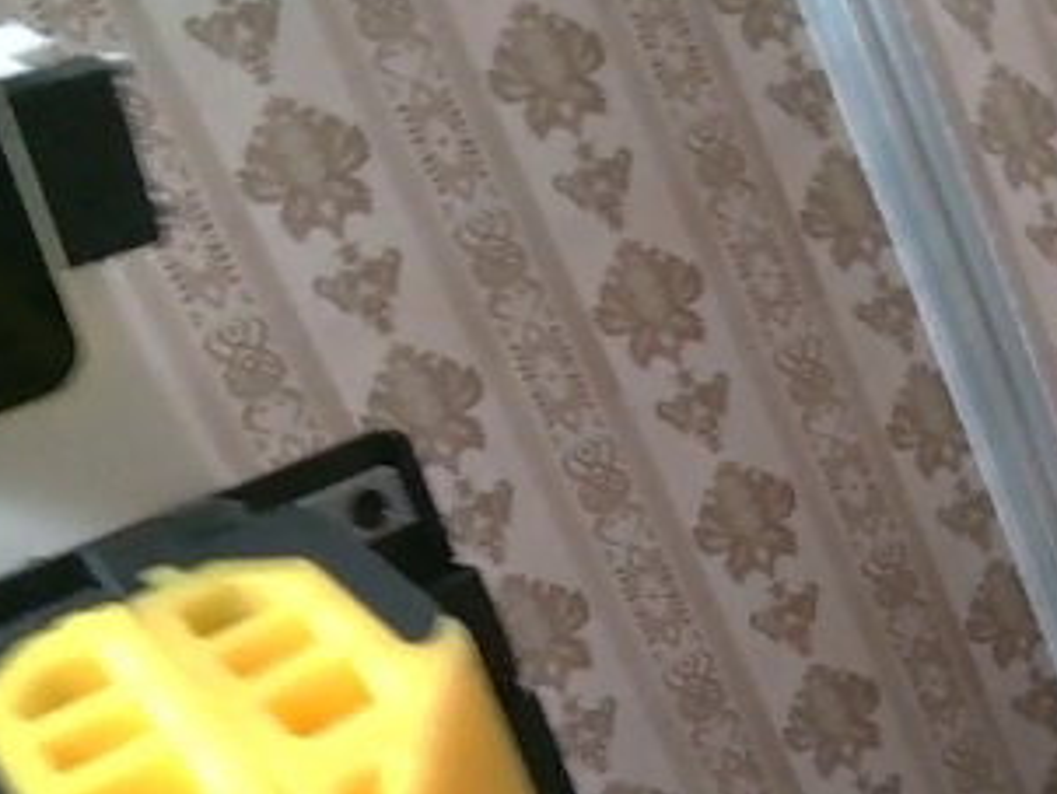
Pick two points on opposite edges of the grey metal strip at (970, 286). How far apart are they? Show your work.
Physical size ≈ 5.3 cm
Edges: (922, 305), (1007, 272)
Apparent size = √((1007 − 922)² + (305 − 272)²) = 91 px
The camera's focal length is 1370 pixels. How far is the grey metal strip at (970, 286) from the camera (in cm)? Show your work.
Depth = focal length × physical size ÷ apparent size = 1370 × 5.3 ÷ 91 = 79.8 cm
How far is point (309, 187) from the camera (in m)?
0.69
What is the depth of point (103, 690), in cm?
13.8
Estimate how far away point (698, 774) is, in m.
0.81
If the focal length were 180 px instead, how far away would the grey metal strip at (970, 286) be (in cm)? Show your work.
Depth = focal length × physical size ÷ apparent size = 180 × 5.3 ÷ 91 = 10.5 cm
